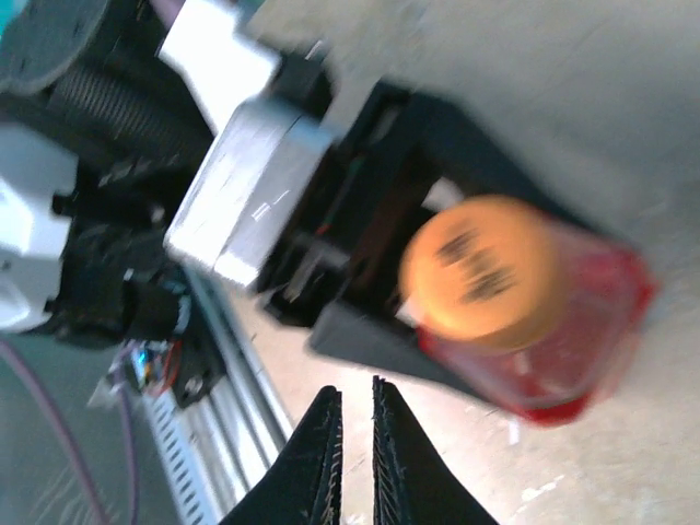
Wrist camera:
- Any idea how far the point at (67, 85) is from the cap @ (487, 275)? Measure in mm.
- They're about 144 millimetres apart.
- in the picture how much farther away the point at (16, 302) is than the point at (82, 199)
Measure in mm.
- Depth difference is 127 millimetres.
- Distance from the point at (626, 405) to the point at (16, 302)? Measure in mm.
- That's roughly 424 millimetres.
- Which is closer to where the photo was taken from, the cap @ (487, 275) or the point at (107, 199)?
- Pretty sure it's the cap @ (487, 275).
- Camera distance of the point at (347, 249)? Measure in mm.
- Close to 150 millimetres.
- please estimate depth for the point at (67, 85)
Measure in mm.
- About 138 millimetres from the camera.
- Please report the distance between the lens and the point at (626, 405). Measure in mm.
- Maybe 245 millimetres.
